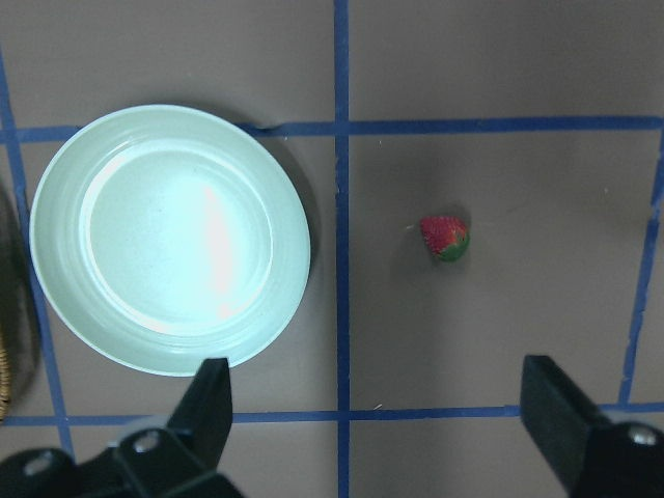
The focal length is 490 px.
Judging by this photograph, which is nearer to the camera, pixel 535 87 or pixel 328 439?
pixel 535 87

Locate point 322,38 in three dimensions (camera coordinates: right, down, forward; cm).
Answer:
(-1.3, -14.1, 32.9)

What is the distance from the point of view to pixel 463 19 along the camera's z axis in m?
0.327

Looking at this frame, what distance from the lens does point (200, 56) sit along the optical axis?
0.330 metres

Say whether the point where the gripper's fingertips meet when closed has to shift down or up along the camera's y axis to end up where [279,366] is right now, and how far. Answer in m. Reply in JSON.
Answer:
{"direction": "down", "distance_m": 0.059}

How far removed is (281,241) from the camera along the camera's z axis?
35.5 cm

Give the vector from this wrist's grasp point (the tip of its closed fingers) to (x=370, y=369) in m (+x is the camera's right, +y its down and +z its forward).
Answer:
(0.014, 0.063, 0.242)

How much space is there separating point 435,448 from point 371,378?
0.298 ft

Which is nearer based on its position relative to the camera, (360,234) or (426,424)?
(360,234)

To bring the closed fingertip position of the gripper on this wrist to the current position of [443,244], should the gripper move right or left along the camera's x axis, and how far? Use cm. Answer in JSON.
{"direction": "right", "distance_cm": 6.1}

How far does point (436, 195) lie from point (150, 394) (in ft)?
0.928

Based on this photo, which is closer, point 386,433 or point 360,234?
point 360,234

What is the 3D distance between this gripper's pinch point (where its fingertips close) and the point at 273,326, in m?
0.217

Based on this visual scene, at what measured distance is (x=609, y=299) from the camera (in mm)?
388

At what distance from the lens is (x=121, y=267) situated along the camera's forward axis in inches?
14.33

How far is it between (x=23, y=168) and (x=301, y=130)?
20.3cm

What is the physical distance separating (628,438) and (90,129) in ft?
1.099

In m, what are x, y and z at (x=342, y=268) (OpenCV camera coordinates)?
(0.002, 0.016, 0.376)

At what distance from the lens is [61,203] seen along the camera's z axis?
34.1cm

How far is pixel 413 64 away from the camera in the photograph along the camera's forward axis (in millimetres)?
335

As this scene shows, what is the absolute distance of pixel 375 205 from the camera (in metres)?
0.363

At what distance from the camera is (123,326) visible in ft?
1.220

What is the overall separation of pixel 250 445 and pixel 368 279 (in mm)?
182

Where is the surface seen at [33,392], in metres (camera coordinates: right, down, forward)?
(-0.254, 0.120, 0.400)

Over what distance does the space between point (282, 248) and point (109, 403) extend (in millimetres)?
204
